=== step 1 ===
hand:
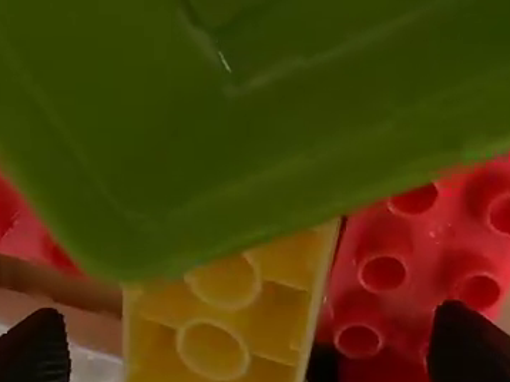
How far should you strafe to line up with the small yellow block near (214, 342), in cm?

0.6 cm left

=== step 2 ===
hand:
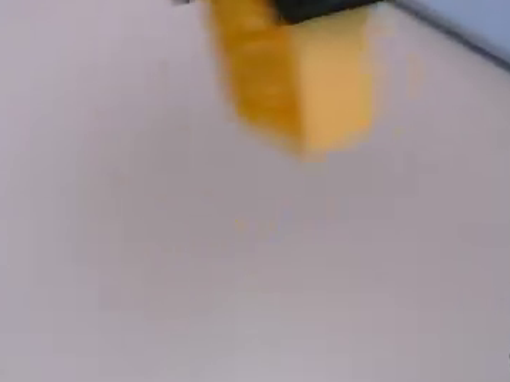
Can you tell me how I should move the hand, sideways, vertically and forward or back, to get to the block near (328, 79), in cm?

1.4 cm right, 3.7 cm up, 2.6 cm forward

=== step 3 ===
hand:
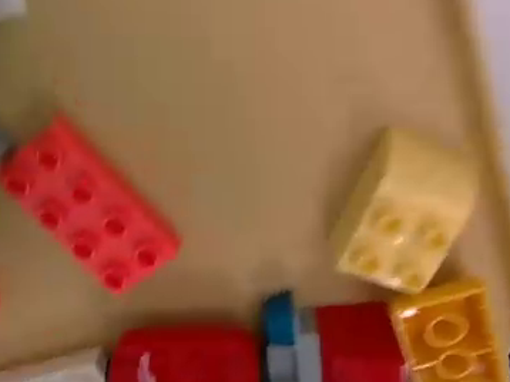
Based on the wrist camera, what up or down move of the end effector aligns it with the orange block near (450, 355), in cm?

8.8 cm down

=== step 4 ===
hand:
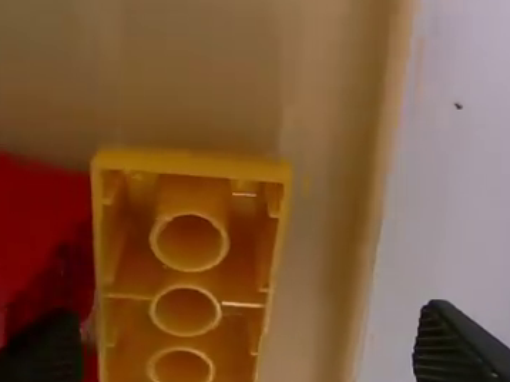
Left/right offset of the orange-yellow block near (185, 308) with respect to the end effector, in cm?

1.2 cm left

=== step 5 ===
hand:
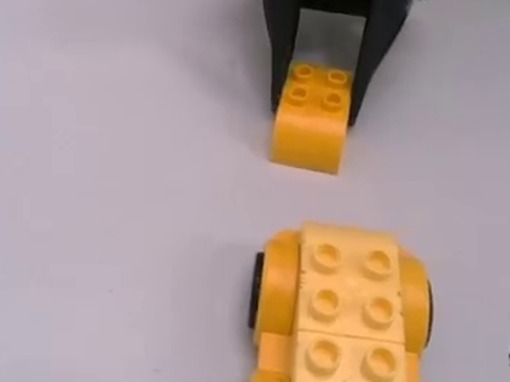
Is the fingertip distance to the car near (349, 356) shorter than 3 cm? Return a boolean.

False

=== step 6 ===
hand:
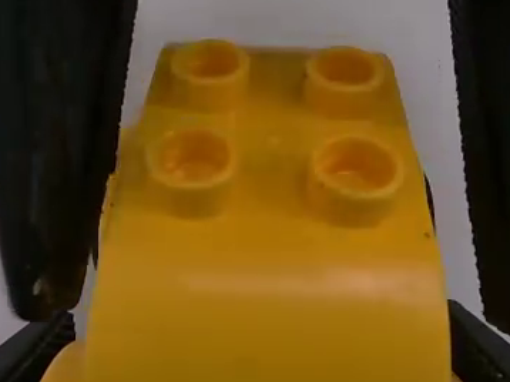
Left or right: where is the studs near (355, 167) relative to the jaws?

Right

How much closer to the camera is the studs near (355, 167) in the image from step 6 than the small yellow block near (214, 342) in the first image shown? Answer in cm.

3.2 cm

